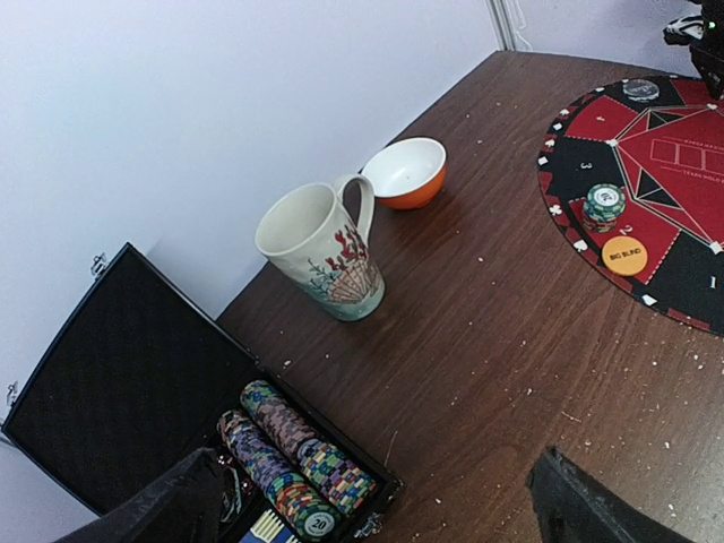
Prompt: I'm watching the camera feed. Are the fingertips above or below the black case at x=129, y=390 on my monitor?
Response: Below.

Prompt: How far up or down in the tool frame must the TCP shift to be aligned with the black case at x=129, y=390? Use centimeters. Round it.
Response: 17 cm down.

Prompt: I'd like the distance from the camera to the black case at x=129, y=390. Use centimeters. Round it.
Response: 36 cm.

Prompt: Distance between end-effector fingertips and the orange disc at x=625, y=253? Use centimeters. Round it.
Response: 35 cm.

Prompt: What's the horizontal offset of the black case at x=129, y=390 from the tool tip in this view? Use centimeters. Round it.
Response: 28 cm left.

